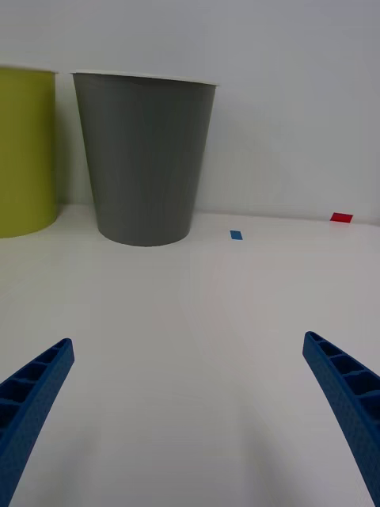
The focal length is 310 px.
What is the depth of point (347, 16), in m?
0.481
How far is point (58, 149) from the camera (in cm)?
56.8
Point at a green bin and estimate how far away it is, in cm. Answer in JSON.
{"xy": [25, 150], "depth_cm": 42.5}
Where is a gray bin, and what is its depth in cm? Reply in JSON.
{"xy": [146, 158], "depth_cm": 40.3}
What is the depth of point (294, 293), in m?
0.393
